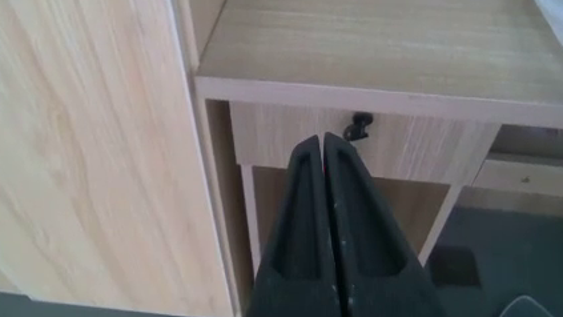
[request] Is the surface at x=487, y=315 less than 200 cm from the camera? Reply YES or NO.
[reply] YES
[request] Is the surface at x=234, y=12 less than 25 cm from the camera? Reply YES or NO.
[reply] NO
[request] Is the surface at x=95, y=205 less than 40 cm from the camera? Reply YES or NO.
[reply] NO
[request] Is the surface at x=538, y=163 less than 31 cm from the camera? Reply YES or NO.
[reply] NO
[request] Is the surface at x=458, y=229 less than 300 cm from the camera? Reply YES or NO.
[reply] YES
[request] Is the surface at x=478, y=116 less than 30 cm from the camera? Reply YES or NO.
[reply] NO
